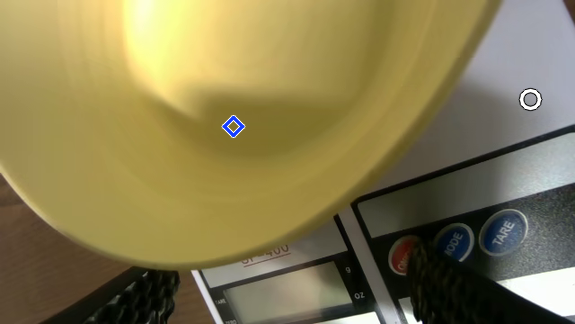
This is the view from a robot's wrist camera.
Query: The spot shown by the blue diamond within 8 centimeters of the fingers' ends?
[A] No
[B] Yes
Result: B
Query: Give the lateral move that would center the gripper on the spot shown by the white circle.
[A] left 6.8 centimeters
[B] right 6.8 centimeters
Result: B
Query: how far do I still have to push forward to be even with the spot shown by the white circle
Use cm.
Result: 0.9 centimeters
